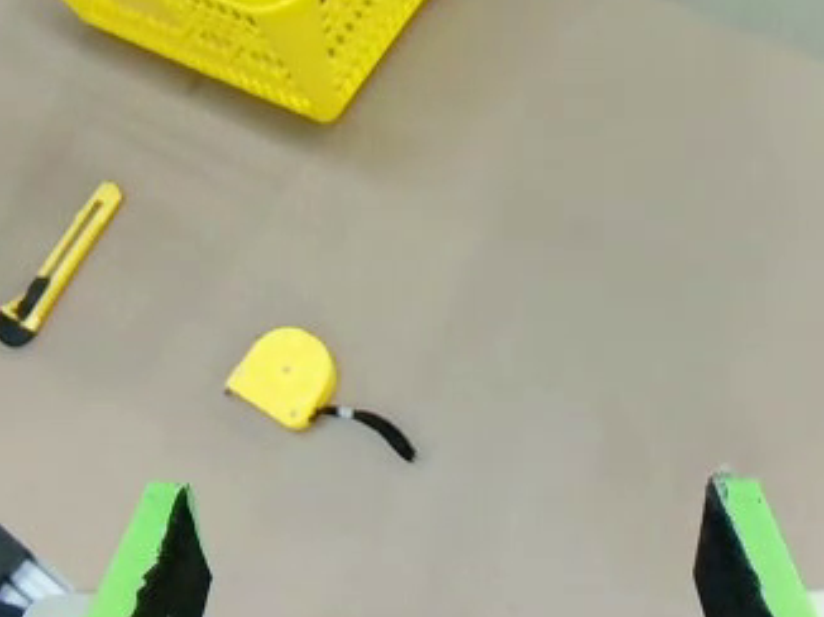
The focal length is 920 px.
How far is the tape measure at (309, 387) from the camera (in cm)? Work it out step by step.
True size: about 12.2 cm
Opposite edges: (251, 350), (414, 454)
Apparent size = sqrt((414 - 251)^2 + (454 - 350)^2) = 193 px
Depth = focal length * true size / apparent size = 920 * 12.2 / 193 = 58.2 cm
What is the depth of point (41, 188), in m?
0.687
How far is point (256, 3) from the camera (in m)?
0.499
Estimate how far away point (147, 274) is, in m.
0.639
